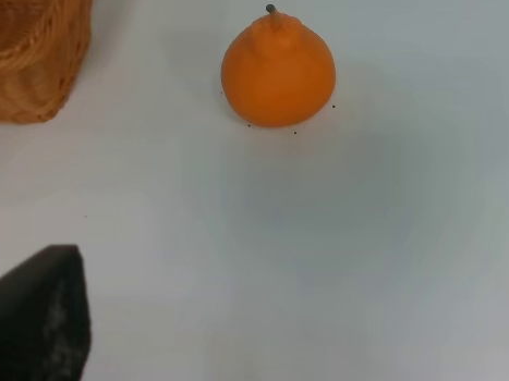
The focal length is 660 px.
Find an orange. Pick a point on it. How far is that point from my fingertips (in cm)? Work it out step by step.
Where the fingertips would meet: pixel (329, 285), depth ≈ 12.0 cm
Orange: pixel (278, 71), depth ≈ 45.4 cm
Forward = object depth − fingertip depth = 45.4 − 12.0 = 33.4 cm
Right of the fingertips ≈ -2.8 cm
Down from the fingertips ≈ -6.4 cm
Total distance = √(forward² + right² + down²) = √(33.4² + (-2.8)² + (-6.4)²) = 34.1 cm
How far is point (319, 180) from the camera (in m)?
0.467
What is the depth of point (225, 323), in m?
0.399
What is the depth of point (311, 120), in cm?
50.5
